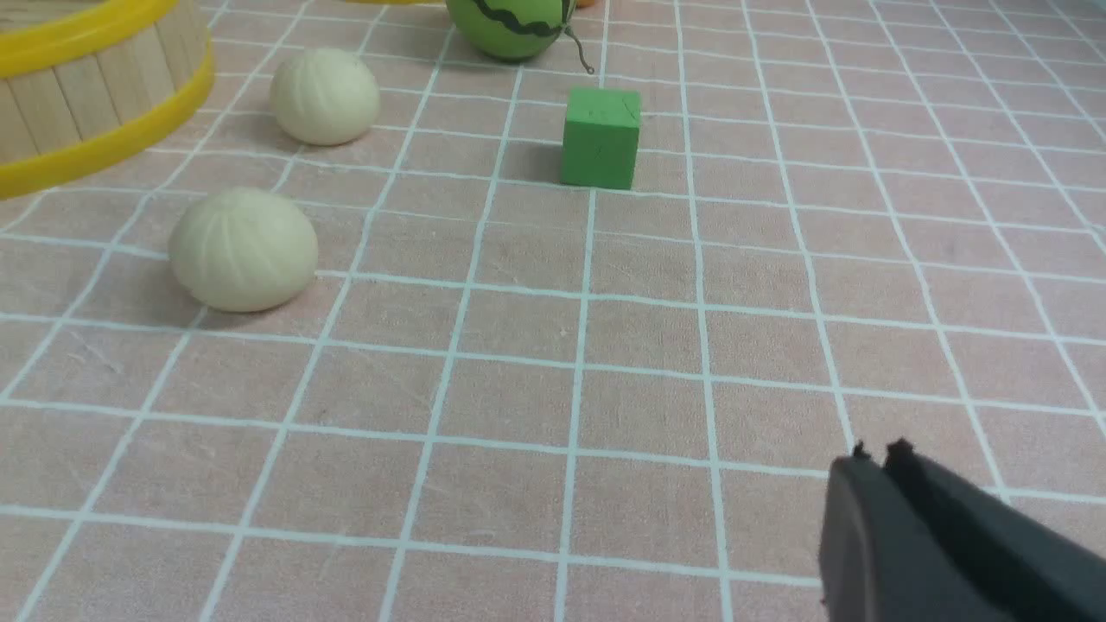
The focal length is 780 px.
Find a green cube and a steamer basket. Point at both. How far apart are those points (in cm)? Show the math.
Green cube: pixel (605, 111), depth: about 37.0 cm
Steamer basket: pixel (105, 59), depth: about 35.0 cm
Offset across the image: about 22.4 cm
Depth offset = 37.0 - 35.0 = 2.0 cm
Straight-line distance = sqrt(offset across the image^2 + depth offset^2) = sqrt(22.4^2 + 2.0^2) = 22.5 cm
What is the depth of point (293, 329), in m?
0.304
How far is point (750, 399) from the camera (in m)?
0.290
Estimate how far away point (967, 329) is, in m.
0.322
